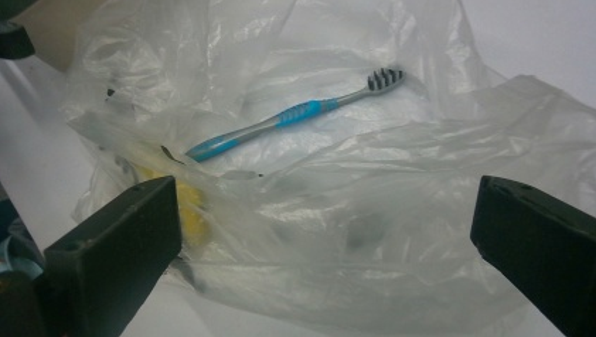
Is the spot at pixel (489,196) more in the foreground than the spot at pixel (316,105)?
=> yes
Locate a blue toothbrush and estimate the distance from the camera (cm).
=> (296,116), 23.5 centimeters
How far does the spot at pixel (261,105) sit from the spot at pixel (391,189)?
=> 12.4 centimeters
